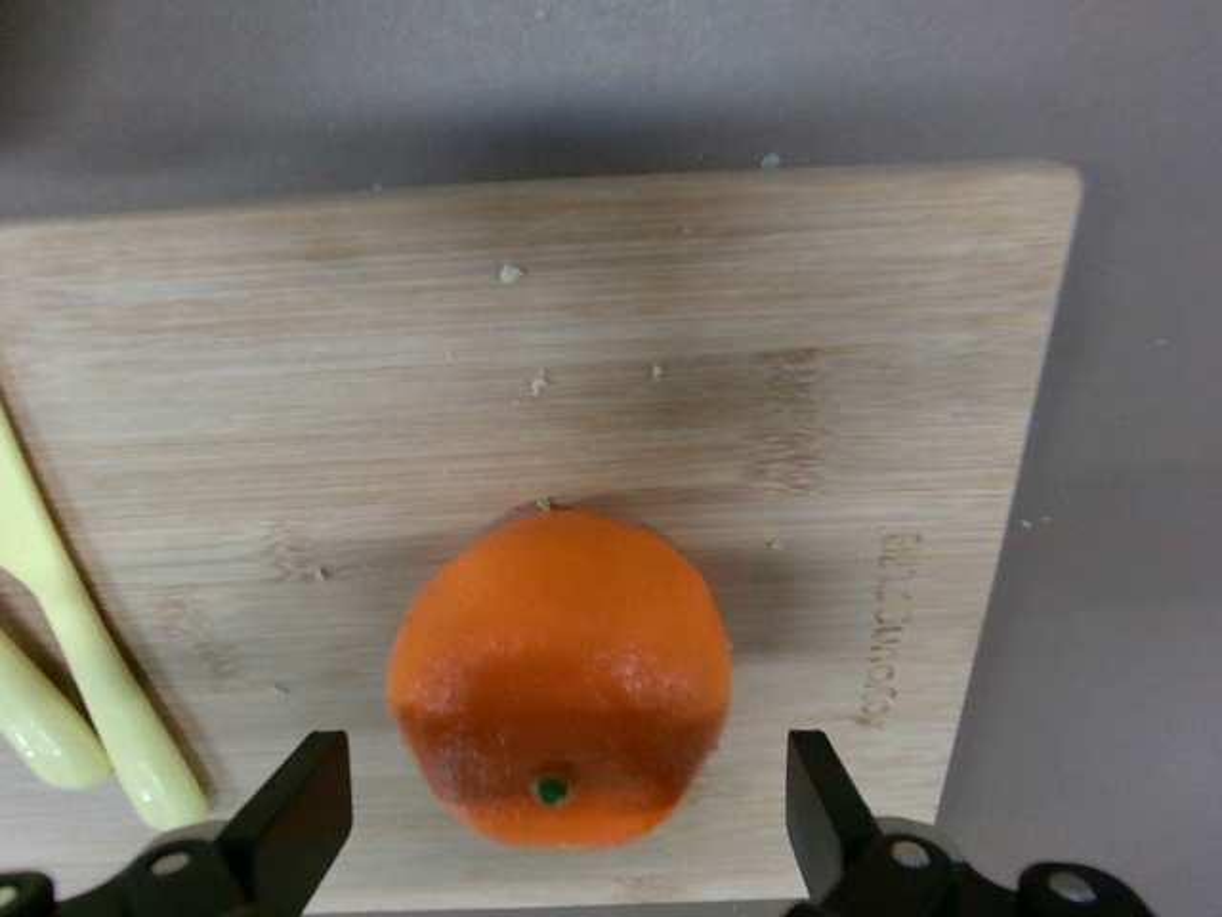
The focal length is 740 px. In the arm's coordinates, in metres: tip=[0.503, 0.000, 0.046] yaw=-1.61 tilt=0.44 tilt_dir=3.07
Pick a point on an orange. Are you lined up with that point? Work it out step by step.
Orange: at (558, 669)
Where the gripper would land: (570, 746)
Error right in the picture ≈ 0.001 m
Error up in the picture ≈ 0.034 m
Picture right, in the arm's axes = (cos(yaw), sin(yaw)) = (cos(-1.61), sin(-1.61)) = (-0.039, -0.999)
Picture up, in the arm's axes = (-sin(yaw), cos(yaw)) = (0.999, -0.039)
Move = error right · picture right + error up · picture up = 0.001 · (-0.039, -0.999) + 0.034 · (0.999, -0.039) = (0.034, -0.002) m
Target = tip + move = (0.503, 0.000) + (0.034, -0.002) = (0.537, -0.002) m
Distance to move = √(0.034² + (-0.002)²) = 0.034 m
Lined up (within 0.02 m)? 0.034 ≥ 0.02, so no
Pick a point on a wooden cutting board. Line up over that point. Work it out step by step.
Wooden cutting board: at (764, 344)
Where the gripper would land: (570, 746)
Error right in the picture ≈ 0.044 m
Error up in the picture ≈ 0.078 m
Picture right, in the arm's axes = (cos(yaw), sin(yaw)) = (cos(-1.61), sin(-1.61)) = (-0.039, -0.999)
Picture up, in the arm's axes = (-sin(yaw), cos(yaw)) = (0.999, -0.039)
Move = error right · picture right + error up · picture up = 0.044 · (-0.039, -0.999) + 0.078 · (0.999, -0.039) = (0.076, -0.047) m
Target = tip + move = (0.503, 0.000) + (0.076, -0.047) = (0.579, -0.047) m
Distance to move = √(0.076² + (-0.047)²) = 0.089 m
Lined up already (within 0.02 m)? 0.089 ≥ 0.02, so no
